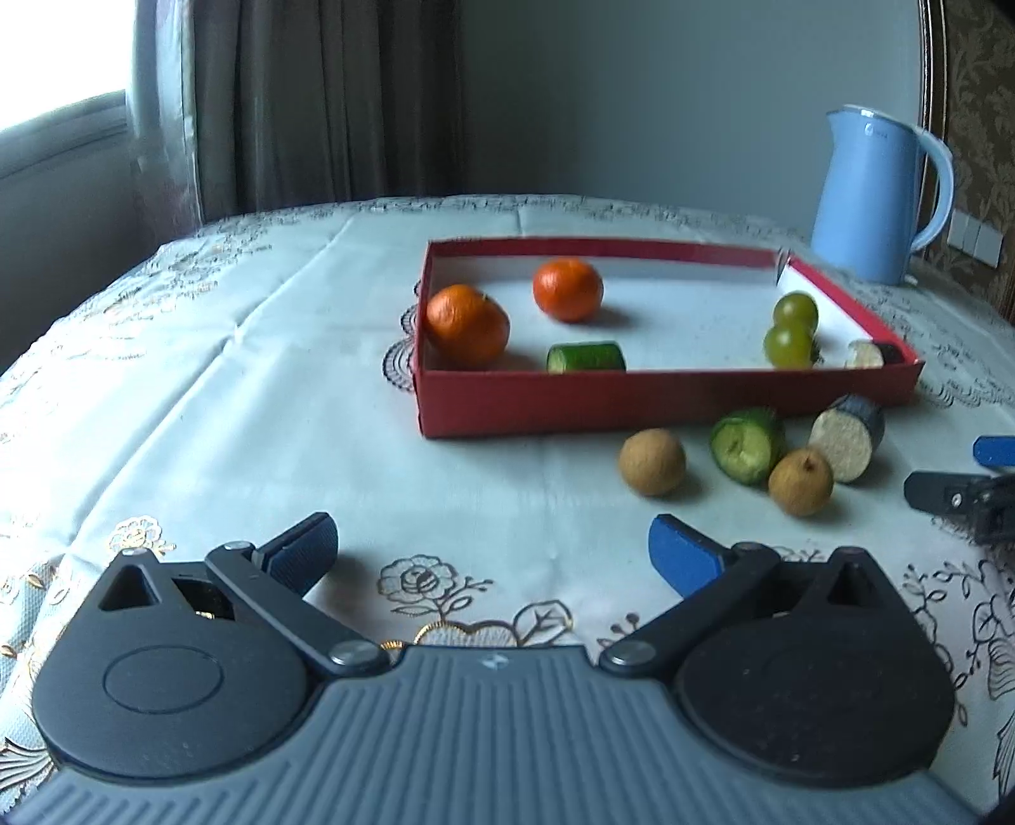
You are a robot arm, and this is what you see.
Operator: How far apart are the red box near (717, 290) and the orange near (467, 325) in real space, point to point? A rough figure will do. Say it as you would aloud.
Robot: two hundred thirty-nine millimetres
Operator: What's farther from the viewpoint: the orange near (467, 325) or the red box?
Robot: the red box
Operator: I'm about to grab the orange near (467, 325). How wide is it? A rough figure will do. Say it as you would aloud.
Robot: forty-six millimetres
